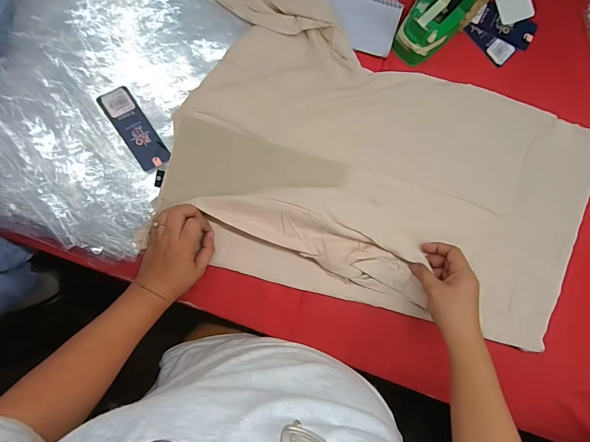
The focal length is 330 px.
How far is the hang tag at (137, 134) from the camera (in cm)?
48.4
